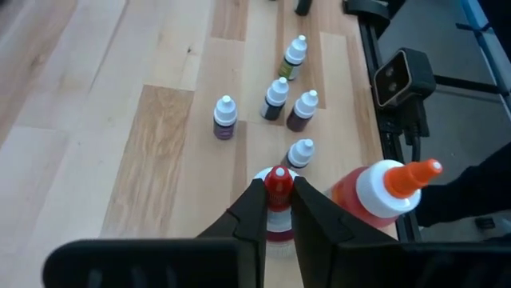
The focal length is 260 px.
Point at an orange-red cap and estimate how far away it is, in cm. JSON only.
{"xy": [407, 178], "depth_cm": 11.3}
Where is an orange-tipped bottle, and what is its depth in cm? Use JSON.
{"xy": [377, 193], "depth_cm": 12.4}
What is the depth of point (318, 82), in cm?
27.4
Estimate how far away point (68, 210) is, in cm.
18.7
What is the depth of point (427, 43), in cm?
168.8
